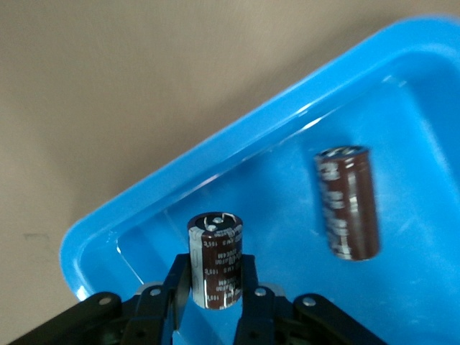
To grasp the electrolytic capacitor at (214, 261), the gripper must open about 3 cm.
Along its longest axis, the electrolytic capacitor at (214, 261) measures 5 cm.
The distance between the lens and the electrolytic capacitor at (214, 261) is 14 cm.
